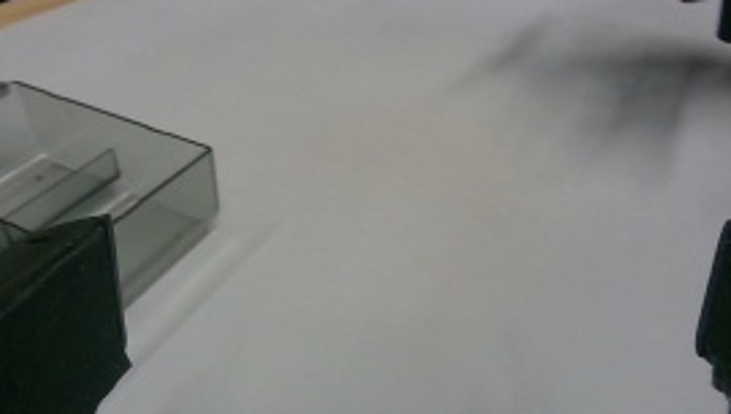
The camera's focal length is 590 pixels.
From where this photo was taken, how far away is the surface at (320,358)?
Approximately 0.220 m.
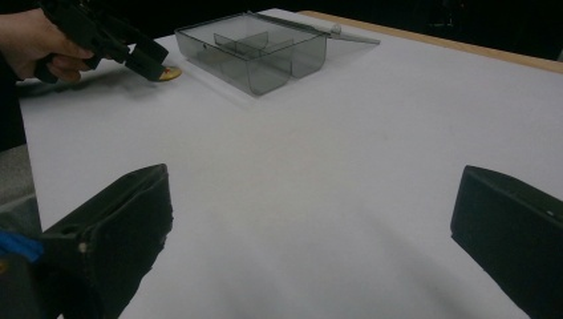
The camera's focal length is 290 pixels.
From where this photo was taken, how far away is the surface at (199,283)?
Approximately 0.164 m.
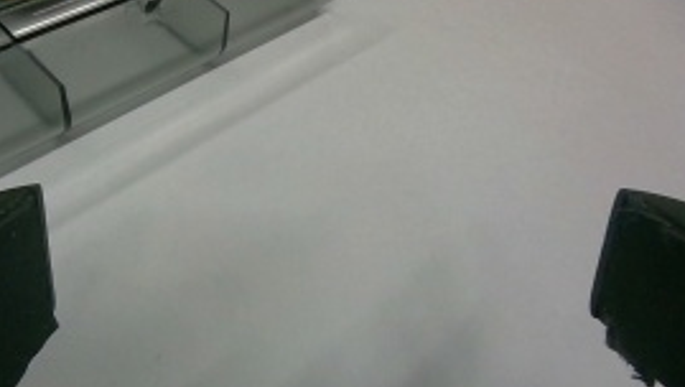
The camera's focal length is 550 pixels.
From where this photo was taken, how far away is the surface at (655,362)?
Approximately 0.081 m.
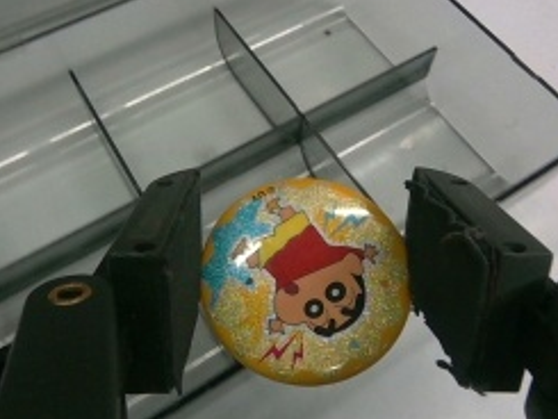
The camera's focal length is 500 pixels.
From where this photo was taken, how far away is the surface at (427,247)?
Approximately 0.087 m.
